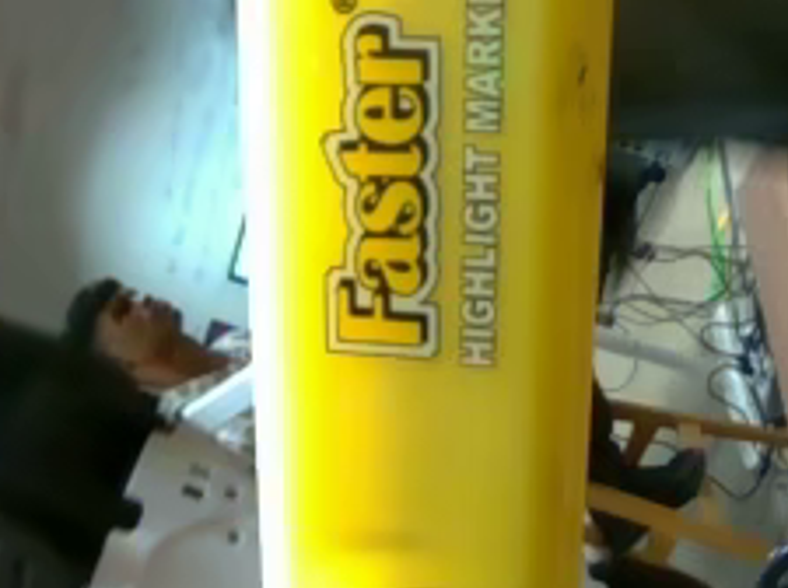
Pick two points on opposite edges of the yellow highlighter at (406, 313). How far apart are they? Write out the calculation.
True span ≈ 2.3 cm
Edges: (253, 313), (586, 313)
Span in the image = 586 - 253 = 333 px
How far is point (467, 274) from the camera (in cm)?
7.7
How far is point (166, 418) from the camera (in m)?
0.438
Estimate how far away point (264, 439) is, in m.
0.084
